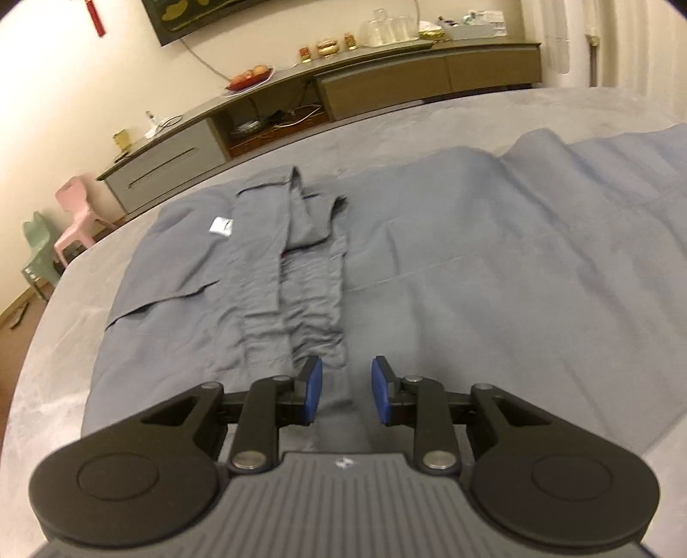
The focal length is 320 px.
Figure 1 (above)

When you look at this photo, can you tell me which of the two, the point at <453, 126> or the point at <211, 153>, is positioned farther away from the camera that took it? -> the point at <211, 153>
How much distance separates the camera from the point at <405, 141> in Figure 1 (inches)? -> ~13.8 inches
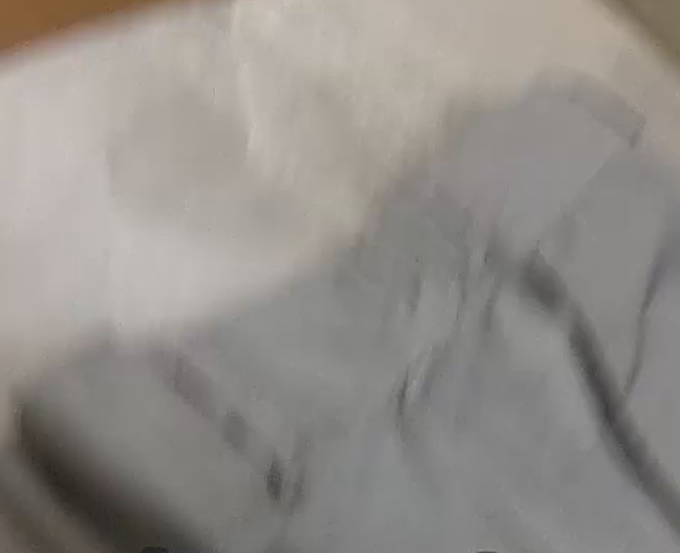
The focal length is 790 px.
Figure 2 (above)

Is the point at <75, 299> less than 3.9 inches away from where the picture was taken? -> no
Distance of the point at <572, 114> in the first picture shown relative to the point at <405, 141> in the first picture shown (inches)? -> ~10.8 inches
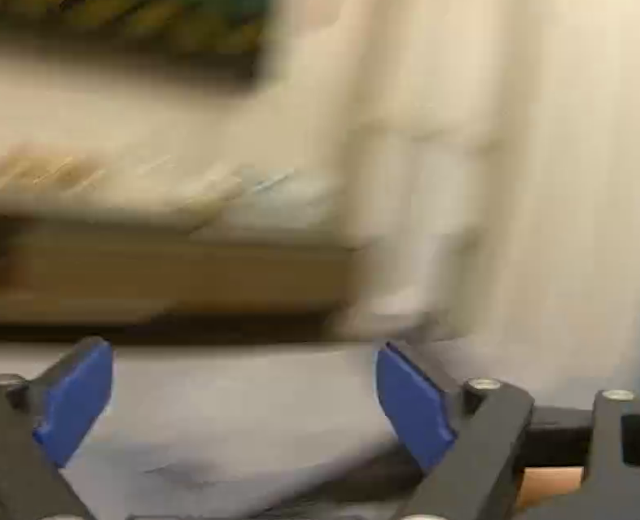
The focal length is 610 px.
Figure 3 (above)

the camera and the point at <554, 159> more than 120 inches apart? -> no
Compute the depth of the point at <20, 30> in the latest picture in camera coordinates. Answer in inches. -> ~57.3 inches
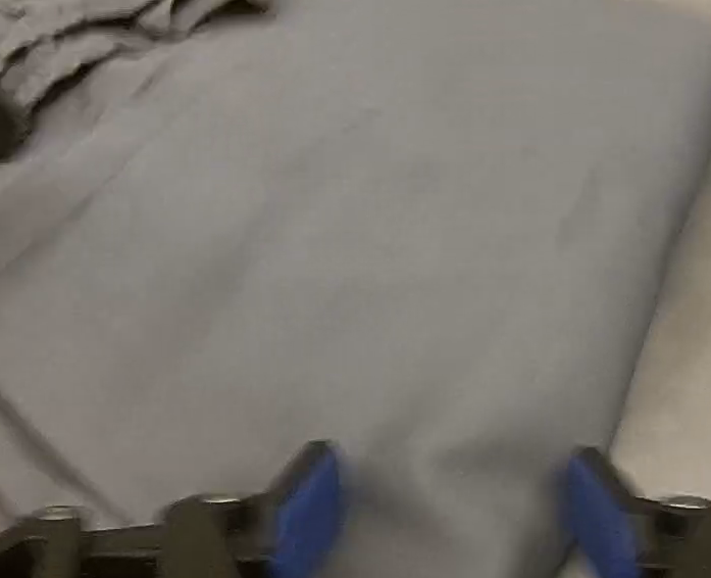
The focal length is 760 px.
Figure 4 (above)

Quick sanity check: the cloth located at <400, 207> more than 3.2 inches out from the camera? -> yes
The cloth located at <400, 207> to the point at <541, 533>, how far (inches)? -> ~3.4 inches
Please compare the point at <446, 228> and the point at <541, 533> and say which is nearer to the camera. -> the point at <541, 533>
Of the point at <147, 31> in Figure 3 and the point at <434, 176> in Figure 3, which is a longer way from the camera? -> the point at <434, 176> in Figure 3
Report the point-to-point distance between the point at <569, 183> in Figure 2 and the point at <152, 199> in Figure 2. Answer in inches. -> ~7.9 inches
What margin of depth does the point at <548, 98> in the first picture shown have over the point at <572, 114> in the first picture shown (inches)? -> ~2.1 inches
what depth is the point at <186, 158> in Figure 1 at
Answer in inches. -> ~49.1 inches
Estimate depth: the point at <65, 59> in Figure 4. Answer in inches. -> ~13.5 inches
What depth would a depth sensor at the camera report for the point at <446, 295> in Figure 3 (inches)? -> ~90.6 inches
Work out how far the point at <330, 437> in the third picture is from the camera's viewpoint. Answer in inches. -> ~23.6 inches
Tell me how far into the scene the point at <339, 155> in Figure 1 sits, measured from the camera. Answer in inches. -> ~14.2 inches
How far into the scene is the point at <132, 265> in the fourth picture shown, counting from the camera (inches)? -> ~7.3 inches
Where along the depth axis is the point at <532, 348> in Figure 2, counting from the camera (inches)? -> ~11.4 inches
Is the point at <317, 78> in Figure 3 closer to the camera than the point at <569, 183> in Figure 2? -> no
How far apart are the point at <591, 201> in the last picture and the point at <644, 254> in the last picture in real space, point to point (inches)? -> ~0.8 inches
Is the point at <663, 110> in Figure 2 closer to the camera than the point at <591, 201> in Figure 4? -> no
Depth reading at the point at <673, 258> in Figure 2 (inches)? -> ~14.4 inches
